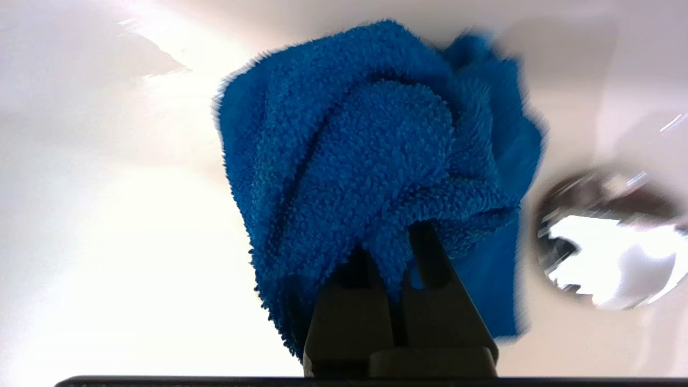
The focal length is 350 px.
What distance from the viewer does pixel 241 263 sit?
0.668 ft

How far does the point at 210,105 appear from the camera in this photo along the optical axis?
20.3cm

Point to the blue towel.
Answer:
[371, 171]

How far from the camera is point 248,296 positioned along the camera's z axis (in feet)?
0.667
